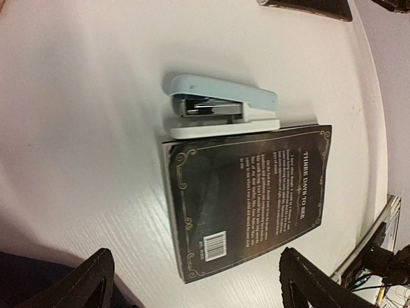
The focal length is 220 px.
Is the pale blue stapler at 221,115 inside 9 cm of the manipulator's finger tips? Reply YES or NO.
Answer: NO
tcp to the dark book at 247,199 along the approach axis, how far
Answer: Around 104 mm forward.
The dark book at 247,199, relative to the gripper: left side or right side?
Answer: Right, no doubt.
